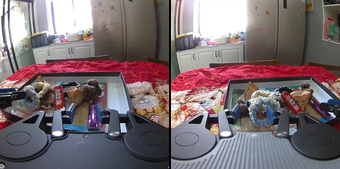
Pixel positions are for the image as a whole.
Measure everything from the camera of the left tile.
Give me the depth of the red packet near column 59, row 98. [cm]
22.1 centimetres
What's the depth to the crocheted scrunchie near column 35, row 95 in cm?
21.0 centimetres
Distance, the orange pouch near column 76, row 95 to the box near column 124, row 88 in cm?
12.4 centimetres
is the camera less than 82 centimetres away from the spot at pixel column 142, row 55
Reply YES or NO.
NO
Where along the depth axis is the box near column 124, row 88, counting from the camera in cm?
23.6 centimetres
